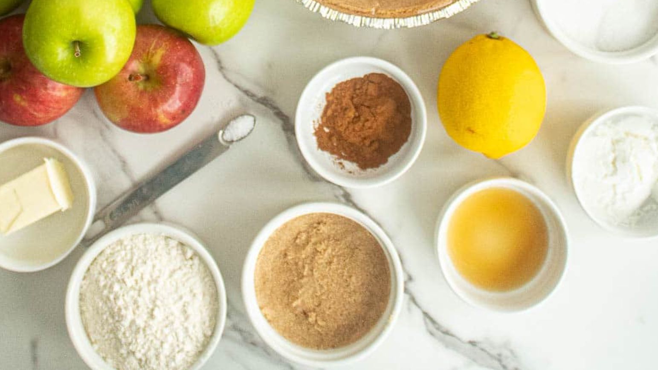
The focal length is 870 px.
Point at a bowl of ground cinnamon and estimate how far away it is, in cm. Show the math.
Pixel: (360, 122)
Endpoints: (308, 163), (411, 81)
Apparent size = √((411 - 308)² + (163 - 81)²) = 132 px
Real size ≈ 8.7 cm
Distance from the camera = focal length × real size / apparent size = 870 × 8.7 / 132 = 57.3 cm
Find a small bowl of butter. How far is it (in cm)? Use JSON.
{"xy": [28, 204], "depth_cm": 56.1}
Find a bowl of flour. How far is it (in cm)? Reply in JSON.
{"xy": [635, 171], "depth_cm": 56.4}
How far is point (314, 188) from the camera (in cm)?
60.0
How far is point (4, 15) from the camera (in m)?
0.57
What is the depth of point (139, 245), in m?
0.57
